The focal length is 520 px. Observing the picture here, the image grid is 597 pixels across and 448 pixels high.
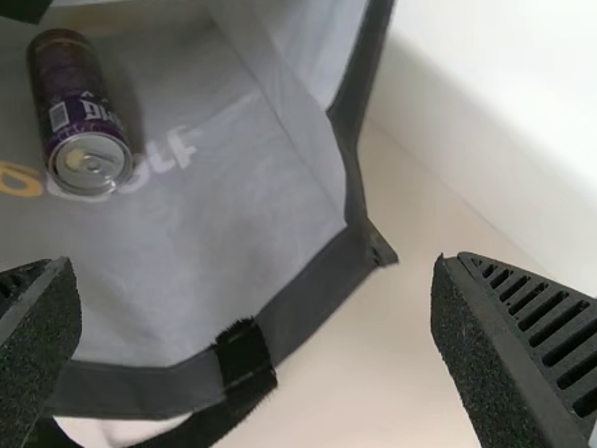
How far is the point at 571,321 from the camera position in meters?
0.085

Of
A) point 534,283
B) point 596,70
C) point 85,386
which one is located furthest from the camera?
point 596,70

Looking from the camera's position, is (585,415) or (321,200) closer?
(585,415)

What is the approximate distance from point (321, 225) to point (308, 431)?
16.8cm

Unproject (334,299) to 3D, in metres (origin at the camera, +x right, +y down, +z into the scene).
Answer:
(0.016, 0.033, 0.227)

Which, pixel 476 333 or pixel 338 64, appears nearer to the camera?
pixel 476 333

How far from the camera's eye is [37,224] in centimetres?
35.5

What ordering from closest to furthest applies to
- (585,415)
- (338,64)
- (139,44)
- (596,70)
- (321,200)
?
1. (585,415)
2. (338,64)
3. (321,200)
4. (596,70)
5. (139,44)

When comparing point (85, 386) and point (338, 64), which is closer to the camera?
point (338, 64)

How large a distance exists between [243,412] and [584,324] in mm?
296

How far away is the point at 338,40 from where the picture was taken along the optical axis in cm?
20.1

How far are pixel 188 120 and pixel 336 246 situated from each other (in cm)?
21.2

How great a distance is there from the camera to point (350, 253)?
0.742 ft

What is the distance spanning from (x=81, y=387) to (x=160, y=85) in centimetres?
28.3

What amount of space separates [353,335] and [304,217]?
153mm

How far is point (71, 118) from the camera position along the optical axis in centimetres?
35.8

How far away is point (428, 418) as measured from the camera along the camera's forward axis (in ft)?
1.176

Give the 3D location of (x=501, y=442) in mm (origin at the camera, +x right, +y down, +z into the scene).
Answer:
(31, 34, 80)

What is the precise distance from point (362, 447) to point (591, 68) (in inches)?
10.99

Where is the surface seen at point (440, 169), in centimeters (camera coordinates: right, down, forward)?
(12.5, -4.8, 46.1)

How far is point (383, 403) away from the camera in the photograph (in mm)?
360

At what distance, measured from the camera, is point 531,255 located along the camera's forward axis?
0.435 meters

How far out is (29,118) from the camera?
42.5cm
